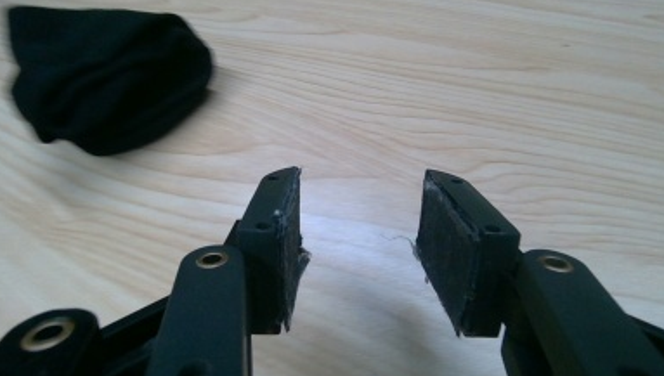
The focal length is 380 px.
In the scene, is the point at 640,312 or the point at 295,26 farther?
the point at 295,26

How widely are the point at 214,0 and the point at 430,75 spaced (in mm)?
173

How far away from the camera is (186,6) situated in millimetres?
270

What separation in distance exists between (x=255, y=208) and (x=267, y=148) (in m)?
0.101

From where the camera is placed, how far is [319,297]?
13.1cm

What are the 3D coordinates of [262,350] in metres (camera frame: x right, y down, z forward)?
(-0.023, 0.053, 0.123)

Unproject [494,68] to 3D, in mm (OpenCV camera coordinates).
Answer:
(83, -61, 192)

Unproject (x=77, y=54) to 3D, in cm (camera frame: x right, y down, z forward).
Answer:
(-11.4, -6.0, 16.6)

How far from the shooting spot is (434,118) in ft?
0.576

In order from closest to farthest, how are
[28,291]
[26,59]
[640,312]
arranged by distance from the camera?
[640,312] → [28,291] → [26,59]

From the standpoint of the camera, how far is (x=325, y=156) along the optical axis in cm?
16.9

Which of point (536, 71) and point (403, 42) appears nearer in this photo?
point (536, 71)

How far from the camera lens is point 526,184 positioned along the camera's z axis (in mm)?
149

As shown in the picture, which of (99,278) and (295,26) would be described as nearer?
(99,278)

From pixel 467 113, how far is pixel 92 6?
292mm

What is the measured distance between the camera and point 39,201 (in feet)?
0.566

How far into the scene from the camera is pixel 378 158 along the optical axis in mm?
165

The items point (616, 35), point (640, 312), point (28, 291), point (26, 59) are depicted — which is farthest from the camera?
point (616, 35)

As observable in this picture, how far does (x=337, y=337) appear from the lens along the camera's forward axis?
122 mm

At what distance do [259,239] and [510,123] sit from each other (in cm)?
14.0

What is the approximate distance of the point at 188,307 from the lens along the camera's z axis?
0.185 ft

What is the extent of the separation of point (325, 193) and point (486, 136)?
76 mm

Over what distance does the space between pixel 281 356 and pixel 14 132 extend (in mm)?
199
